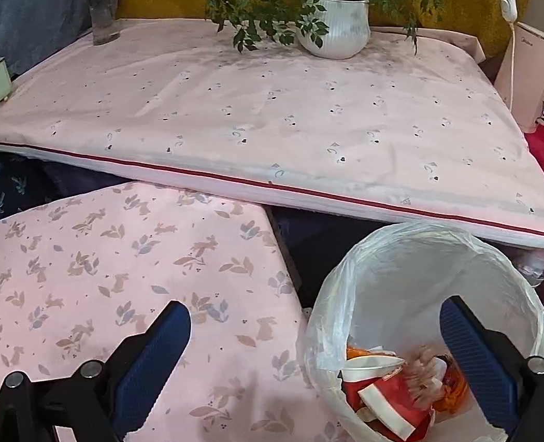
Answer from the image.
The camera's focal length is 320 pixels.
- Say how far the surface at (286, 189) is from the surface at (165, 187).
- Roughly 16.3 centimeters.
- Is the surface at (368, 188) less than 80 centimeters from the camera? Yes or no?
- yes
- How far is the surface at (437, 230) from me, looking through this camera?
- Roughly 31.4 centimeters.
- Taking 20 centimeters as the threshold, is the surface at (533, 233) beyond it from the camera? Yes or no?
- yes
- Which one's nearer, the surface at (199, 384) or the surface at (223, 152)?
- The surface at (199, 384) is nearer.
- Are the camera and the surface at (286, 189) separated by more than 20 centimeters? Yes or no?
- yes
